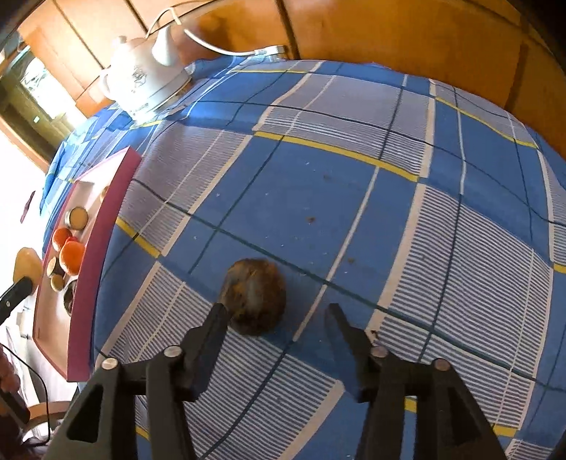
The z-distance from the camera to the blue checked cloth located at (353, 197) is 17 centimetres.
For point (335, 174) versus the brown round fruit located at (256, 296), closer to the camera is the brown round fruit located at (256, 296).
Ranking point (149, 79) and point (319, 394) by depth, the farther comes out as point (149, 79).
From the viewpoint of this photo, point (272, 225) is 17 centimetres away.
Along the camera's viewing axis, point (421, 339) is 11 centimetres out.
The range from the camera to point (400, 341) is 11 centimetres.
